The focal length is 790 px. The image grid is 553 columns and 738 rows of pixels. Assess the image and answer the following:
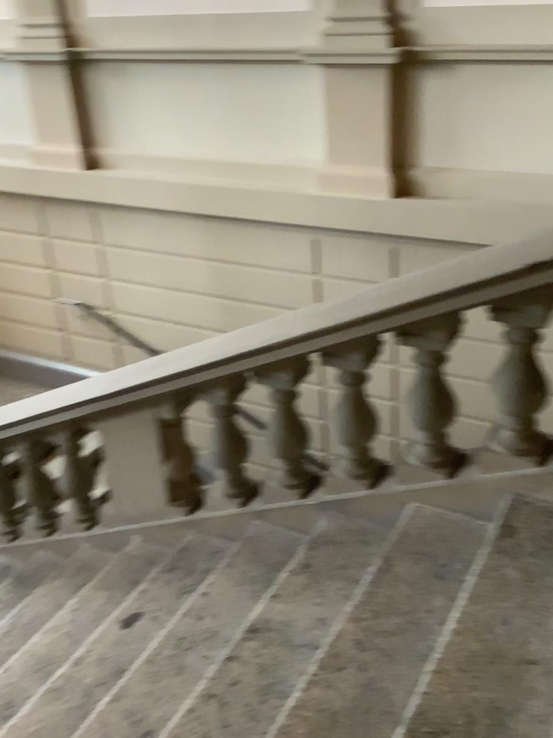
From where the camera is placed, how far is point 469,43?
15.1ft

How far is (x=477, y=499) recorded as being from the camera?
2.71 metres

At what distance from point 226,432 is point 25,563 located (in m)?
1.58

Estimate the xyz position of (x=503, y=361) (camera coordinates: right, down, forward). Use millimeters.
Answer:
(703, -23, 2457)

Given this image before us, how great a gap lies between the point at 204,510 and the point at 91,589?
59 cm

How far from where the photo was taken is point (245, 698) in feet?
7.64

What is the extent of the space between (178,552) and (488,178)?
9.75ft

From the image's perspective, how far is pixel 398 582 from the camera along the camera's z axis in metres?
2.50

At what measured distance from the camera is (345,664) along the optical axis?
222 cm

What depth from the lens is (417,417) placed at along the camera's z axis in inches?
106

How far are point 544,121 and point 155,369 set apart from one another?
284 cm

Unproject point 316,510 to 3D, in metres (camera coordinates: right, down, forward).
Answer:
(0.16, 0.55, 3.12)

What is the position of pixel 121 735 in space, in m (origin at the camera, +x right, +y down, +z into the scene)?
(-0.46, 1.09, 2.44)

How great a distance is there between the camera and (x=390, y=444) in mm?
2833

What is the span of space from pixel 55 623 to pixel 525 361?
2197mm

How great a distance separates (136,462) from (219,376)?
0.82 metres

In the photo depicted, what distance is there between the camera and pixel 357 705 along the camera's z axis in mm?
2091

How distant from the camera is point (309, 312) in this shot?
9.55 feet
